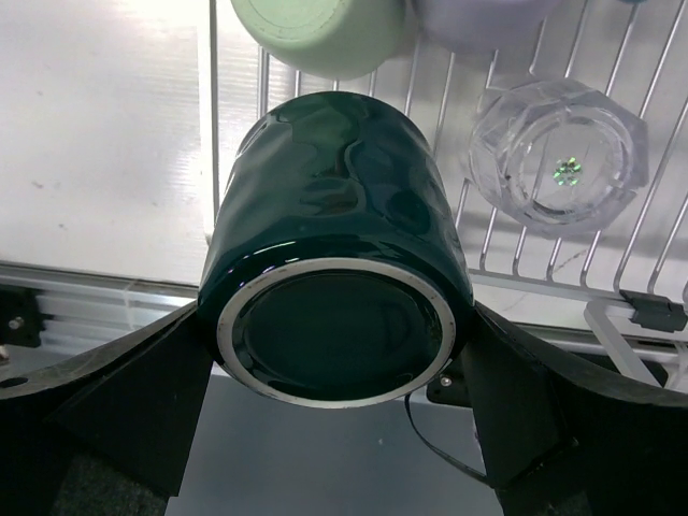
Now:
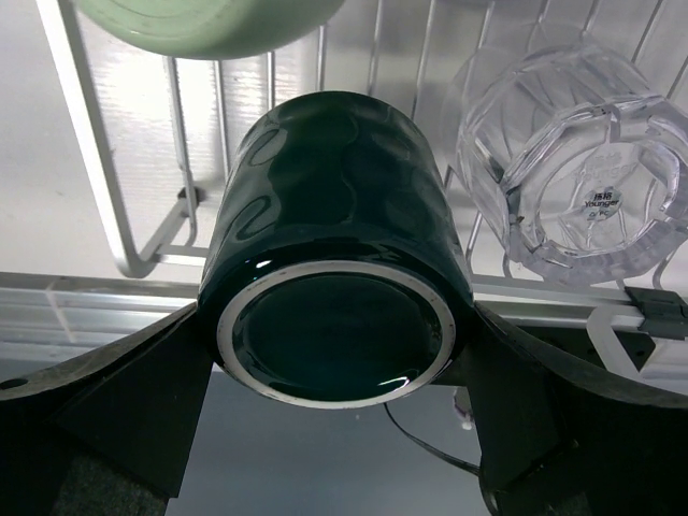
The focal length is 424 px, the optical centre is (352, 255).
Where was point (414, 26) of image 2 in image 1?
[439, 80]
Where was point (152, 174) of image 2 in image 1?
hidden
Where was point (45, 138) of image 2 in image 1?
[153, 159]
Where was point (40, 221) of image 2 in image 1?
[133, 228]
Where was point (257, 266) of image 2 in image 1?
moved
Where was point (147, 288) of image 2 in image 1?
hidden
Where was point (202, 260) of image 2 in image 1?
hidden
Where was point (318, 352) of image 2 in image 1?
moved
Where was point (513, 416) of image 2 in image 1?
on the gripper
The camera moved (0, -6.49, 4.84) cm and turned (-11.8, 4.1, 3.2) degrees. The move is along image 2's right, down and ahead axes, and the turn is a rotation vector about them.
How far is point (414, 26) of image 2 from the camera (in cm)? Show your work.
Same point in image 1: (439, 80)
Lens distortion: small
Without the rotation = (439, 80) rotated by (11.8, -4.1, -3.2) degrees = (403, -35)
Shift in y = -35 - 26 = -61 px
Pixels from centre = -35 - 255 = -290 px
Depth = (focal length × move down - pixels from centre × move ahead) / shift = (424 × (-6.49) - (-290) × 4.84) / (-61) = (-2751.76 - (-1403.6)) / (-61) = -1348.16 / (-61) = 22.1 cm
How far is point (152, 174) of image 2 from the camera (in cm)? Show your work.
Same point in image 1: hidden, so can't triangulate
Estimated depth ≈ 28.3 cm
